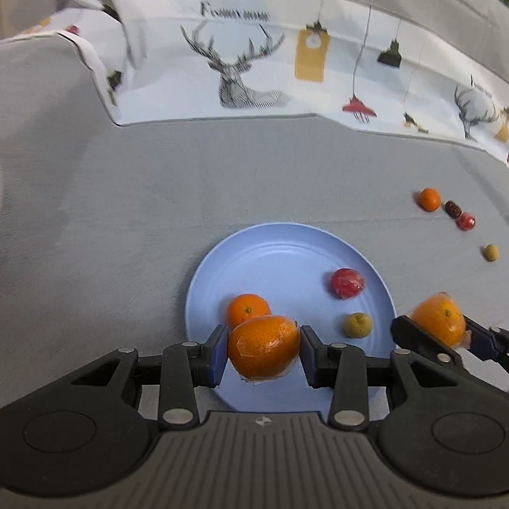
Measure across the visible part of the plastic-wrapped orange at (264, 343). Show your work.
Actual span ≈ 2.9 cm
Opposite edges: (264, 315), (264, 377)
Span in the image = 377 - 315 = 62 px
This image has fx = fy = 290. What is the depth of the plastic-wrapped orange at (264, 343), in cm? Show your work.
Distance = focal length · actual span / span in the image = 290 · 2.9 / 62 = 13.6 cm
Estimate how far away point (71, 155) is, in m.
0.253
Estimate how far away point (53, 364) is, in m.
0.162
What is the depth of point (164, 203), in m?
0.305
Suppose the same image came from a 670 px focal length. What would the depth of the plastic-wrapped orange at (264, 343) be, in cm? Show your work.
Distance = focal length · actual span / span in the image = 670 · 2.9 / 62 = 31.3 cm
